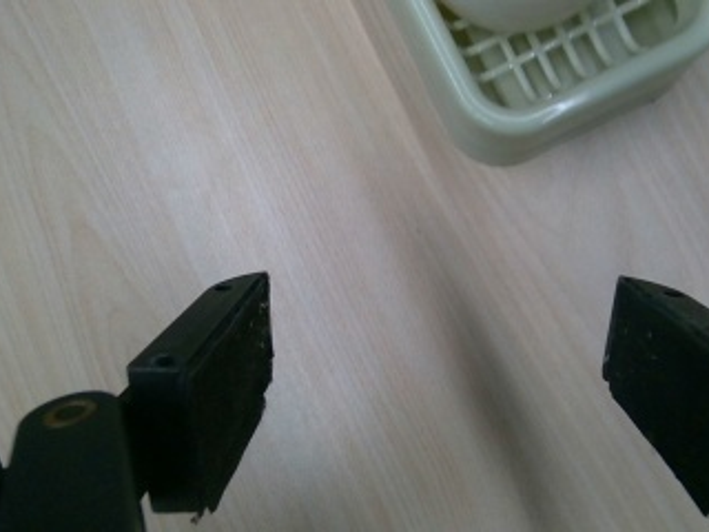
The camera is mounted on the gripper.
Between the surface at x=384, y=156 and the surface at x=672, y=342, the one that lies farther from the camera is the surface at x=384, y=156.
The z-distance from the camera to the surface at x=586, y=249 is 16.2 centimetres.
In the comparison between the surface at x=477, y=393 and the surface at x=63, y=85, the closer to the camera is the surface at x=477, y=393.
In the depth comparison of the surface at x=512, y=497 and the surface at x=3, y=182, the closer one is the surface at x=512, y=497.
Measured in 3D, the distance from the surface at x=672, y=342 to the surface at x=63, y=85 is 22.4 centimetres.
